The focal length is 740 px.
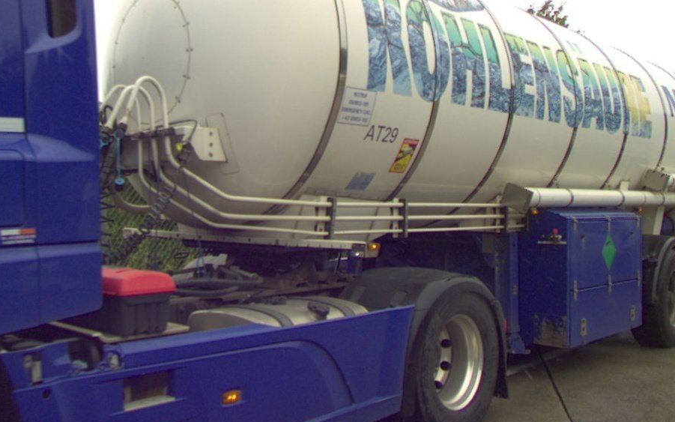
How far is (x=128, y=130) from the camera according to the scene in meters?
3.88

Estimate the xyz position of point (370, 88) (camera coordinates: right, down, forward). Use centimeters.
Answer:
(19, -71, 451)

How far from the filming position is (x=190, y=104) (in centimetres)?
433

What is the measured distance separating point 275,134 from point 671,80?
6.50 m

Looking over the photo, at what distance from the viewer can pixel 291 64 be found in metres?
4.15

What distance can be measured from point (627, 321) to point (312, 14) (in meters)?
4.82

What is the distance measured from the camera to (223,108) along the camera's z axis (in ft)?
14.0

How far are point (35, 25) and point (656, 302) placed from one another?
6.88m

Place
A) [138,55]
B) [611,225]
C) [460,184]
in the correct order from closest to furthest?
1. [138,55]
2. [460,184]
3. [611,225]

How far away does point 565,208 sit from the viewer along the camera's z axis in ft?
22.2

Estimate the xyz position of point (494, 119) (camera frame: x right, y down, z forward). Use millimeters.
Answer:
(1140, -650, 5711)

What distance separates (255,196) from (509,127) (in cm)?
244

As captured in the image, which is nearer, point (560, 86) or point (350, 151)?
point (350, 151)

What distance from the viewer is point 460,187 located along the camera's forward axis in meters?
5.87

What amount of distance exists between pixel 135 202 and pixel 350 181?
1.52 meters

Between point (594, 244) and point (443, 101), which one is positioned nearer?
point (443, 101)

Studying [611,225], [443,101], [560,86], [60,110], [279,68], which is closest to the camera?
[60,110]

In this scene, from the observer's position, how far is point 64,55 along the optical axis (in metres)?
2.77

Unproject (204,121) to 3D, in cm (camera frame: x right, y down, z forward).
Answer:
(-79, -51, 433)

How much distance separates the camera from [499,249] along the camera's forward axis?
651 cm

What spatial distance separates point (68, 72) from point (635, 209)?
784cm

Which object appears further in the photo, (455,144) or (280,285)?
(455,144)

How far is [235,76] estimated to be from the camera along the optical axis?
420cm
